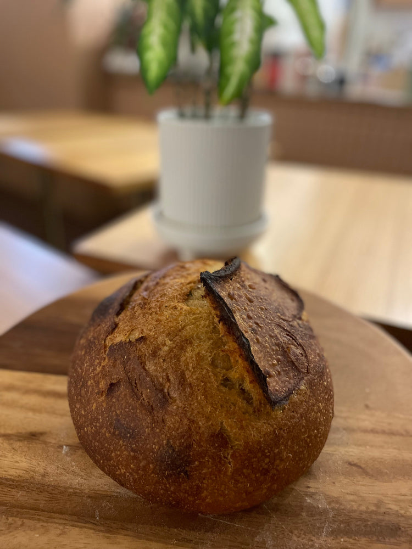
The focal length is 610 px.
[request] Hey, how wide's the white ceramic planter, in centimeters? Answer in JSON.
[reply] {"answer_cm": 12.6}
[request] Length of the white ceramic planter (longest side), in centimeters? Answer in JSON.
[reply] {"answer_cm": 17.8}
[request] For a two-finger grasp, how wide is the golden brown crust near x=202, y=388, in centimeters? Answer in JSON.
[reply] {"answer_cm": 20.2}
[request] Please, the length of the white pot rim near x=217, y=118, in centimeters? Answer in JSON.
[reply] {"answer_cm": 14.1}
